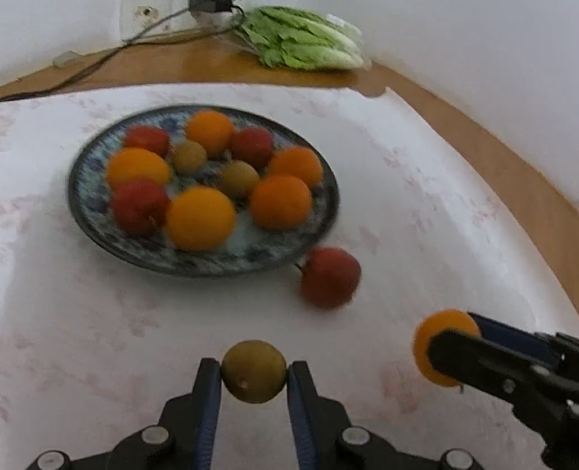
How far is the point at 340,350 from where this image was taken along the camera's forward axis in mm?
170

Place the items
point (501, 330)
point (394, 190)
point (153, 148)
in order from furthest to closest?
point (394, 190) → point (153, 148) → point (501, 330)

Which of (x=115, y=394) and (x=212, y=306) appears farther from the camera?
(x=212, y=306)

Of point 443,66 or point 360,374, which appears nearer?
point 360,374

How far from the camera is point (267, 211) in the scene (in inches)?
7.52

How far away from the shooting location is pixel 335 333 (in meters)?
0.176

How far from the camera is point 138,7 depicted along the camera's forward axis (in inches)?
15.82

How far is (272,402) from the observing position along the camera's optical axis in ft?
0.468

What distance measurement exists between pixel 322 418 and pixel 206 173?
0.188 meters

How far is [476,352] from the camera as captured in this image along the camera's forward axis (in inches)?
4.39

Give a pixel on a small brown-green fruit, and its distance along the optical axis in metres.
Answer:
(254,370), 0.109 metres

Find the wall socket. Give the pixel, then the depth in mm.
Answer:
(147, 12), 418 mm

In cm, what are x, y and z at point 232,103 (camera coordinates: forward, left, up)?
(32.9, 5.4, 13.4)

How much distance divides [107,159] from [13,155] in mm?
99

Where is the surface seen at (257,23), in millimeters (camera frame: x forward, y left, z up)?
(444, 37, 319)

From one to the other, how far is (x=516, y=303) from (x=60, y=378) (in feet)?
1.027

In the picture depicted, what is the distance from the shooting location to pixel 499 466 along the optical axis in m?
0.141

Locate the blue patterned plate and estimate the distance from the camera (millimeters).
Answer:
[107, 239], 162 millimeters

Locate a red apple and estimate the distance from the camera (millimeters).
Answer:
(331, 277), 171 millimeters

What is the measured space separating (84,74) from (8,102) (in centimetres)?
10.1

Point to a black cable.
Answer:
(80, 78)

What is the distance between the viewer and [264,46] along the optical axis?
17.59 inches
